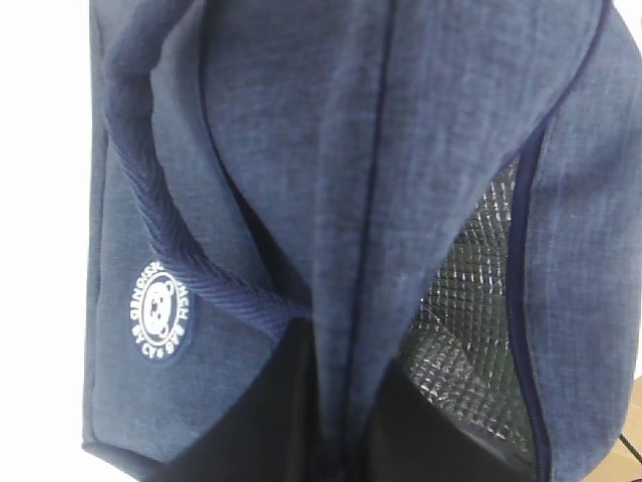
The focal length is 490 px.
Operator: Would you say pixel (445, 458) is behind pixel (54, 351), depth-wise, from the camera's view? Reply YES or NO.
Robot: NO.
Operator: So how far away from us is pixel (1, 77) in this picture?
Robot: 0.276 m.
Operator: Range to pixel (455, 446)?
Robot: 0.070 m.
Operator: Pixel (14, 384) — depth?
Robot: 0.287 m.
